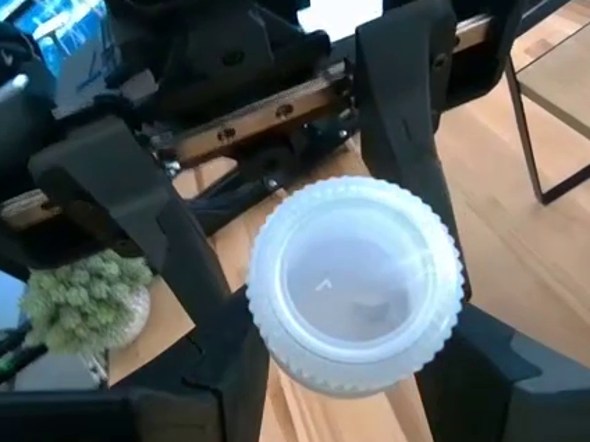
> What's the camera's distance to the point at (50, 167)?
12.5 cm.
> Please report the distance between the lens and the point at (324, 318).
It's roughly 7.4 cm from the lens.
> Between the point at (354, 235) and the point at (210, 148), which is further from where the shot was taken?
The farther one is the point at (210, 148).
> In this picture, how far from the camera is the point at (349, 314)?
It's roughly 7.4 cm from the lens.
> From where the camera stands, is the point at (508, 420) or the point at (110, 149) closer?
The point at (508, 420) is nearer.
